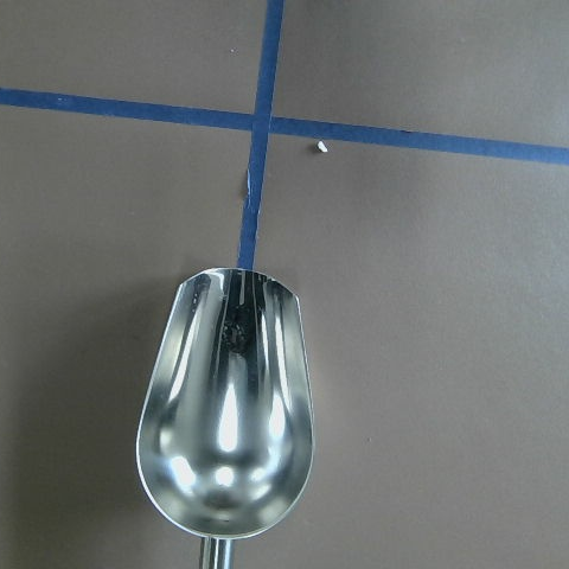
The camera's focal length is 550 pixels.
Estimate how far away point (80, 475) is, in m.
0.340
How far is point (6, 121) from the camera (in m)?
0.332
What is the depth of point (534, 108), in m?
0.330
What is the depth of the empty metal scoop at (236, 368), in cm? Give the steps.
True span ≈ 15.1 cm
Opposite edges: (212, 537), (250, 271)
Span in the image = √((250 − 212)² + (537 − 271)²) = 269 px
Depth = focal length × true span / span in the image = 550 × 15.1 / 269 = 30.9 cm
